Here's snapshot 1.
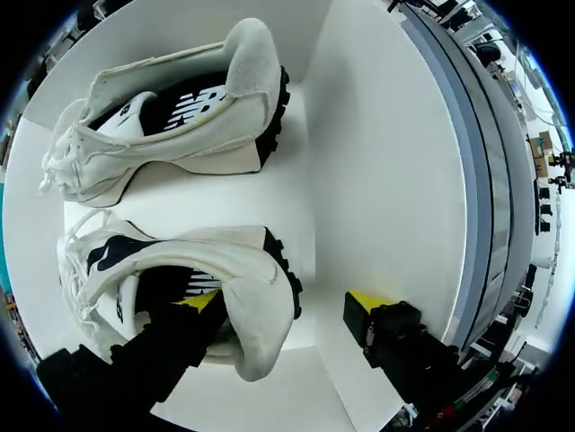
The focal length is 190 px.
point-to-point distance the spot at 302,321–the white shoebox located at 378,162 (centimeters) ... 17.0
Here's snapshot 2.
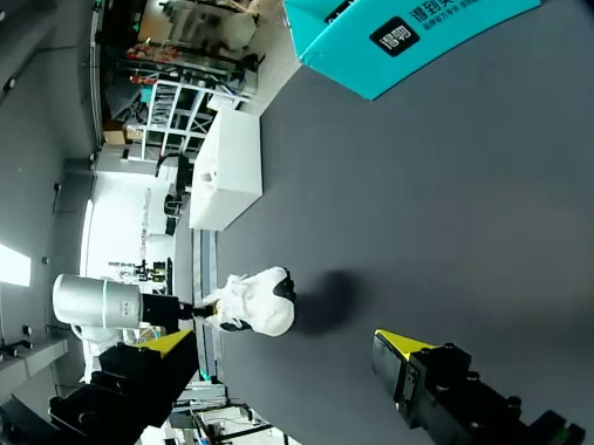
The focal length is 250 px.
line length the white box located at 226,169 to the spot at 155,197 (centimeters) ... 477.1
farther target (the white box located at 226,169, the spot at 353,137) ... white box located at 226,169
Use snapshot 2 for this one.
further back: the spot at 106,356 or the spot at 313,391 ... spot at 313,391
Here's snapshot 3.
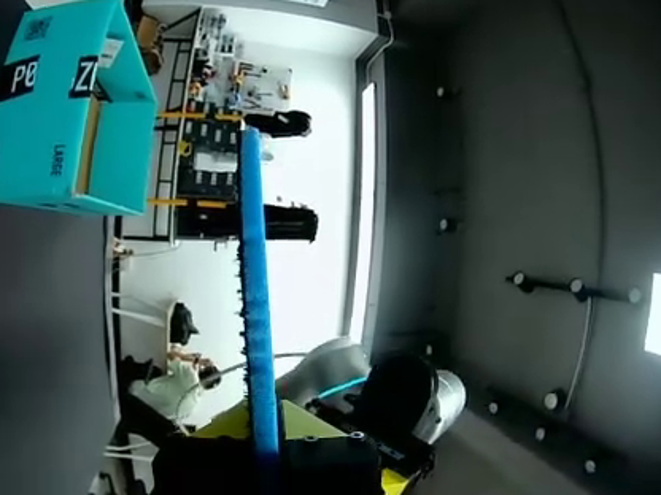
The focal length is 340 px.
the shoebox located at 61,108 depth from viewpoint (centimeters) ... 26.9
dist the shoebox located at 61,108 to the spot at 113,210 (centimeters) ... 24.0
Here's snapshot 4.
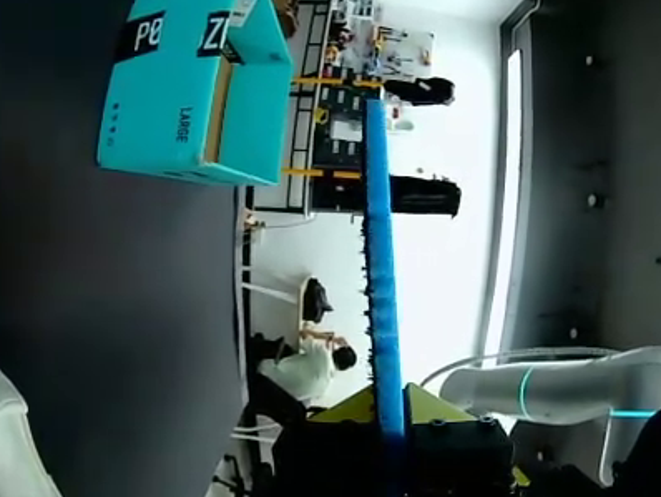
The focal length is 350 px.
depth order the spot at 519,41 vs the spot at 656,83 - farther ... spot at 519,41
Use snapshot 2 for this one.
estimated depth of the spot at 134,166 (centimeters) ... 431.3
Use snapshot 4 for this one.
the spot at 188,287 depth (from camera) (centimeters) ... 66.9
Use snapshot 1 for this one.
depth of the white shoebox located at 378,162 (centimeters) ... 7.8
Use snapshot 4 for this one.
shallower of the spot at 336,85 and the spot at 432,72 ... spot at 336,85
